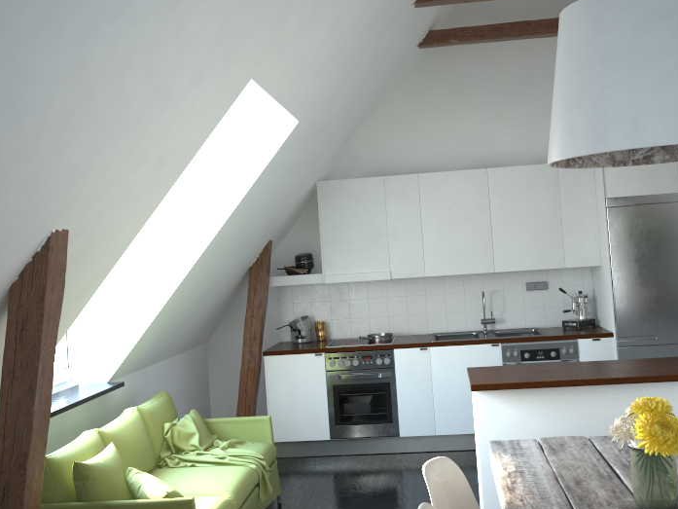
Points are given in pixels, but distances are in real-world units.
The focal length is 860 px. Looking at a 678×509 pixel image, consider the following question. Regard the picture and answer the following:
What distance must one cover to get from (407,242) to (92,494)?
4.01 m

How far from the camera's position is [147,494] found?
13.9 ft

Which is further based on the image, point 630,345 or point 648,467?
point 630,345

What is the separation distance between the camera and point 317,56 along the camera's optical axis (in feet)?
16.3

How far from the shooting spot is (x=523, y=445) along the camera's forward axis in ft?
12.9

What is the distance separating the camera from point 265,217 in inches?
265

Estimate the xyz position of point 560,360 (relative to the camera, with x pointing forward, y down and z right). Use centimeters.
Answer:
(712, 87, 182)

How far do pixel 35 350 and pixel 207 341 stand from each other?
16.1 feet

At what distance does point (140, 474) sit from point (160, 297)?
158 centimetres

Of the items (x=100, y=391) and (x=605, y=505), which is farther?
(x=100, y=391)

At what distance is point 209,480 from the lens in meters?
5.04

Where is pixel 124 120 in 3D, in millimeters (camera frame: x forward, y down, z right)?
(3221, -504, -807)

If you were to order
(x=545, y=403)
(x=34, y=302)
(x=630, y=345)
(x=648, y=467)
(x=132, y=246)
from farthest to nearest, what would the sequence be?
(x=630, y=345), (x=132, y=246), (x=545, y=403), (x=34, y=302), (x=648, y=467)

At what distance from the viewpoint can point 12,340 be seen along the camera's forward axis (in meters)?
3.34

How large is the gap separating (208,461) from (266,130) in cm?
215

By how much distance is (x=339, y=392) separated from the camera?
7.34m

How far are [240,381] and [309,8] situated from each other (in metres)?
4.12

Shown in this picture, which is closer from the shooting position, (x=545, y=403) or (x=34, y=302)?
(x=34, y=302)

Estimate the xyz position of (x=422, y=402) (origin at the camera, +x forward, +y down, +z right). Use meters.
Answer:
(7.26, 1.23, 0.70)

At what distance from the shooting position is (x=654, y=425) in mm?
2801

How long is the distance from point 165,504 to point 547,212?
14.7 ft

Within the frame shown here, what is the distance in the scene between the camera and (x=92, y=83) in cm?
281

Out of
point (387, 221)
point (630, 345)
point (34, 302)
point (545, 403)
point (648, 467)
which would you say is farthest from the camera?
point (387, 221)
